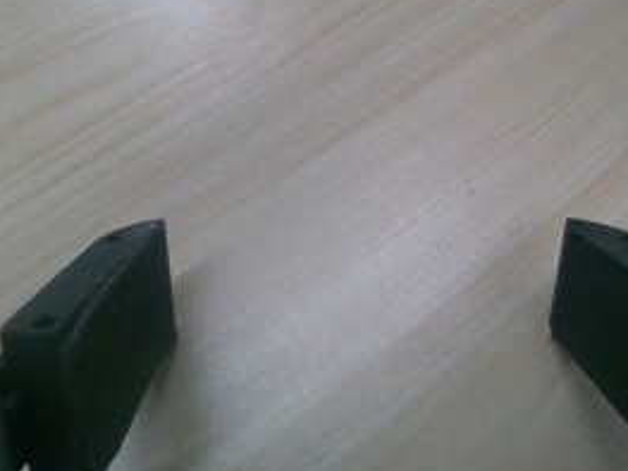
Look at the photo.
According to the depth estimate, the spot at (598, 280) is 8.8 centimetres from the camera.
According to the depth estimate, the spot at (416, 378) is 12.2 centimetres from the camera.
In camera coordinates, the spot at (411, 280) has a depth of 13.2 centimetres.
